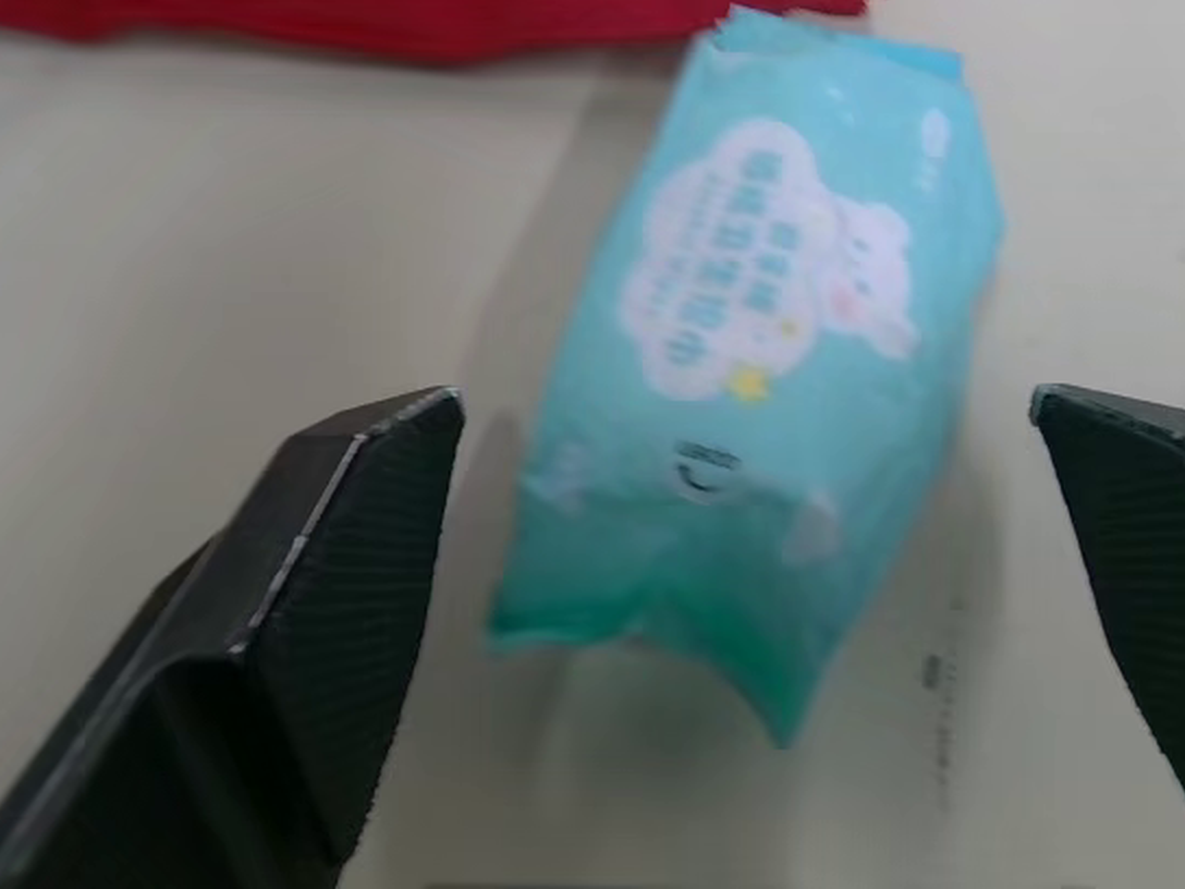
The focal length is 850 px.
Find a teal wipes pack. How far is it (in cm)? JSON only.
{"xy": [752, 408], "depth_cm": 9.2}
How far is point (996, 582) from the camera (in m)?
0.103
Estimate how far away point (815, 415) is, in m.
0.093
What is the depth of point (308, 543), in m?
0.063
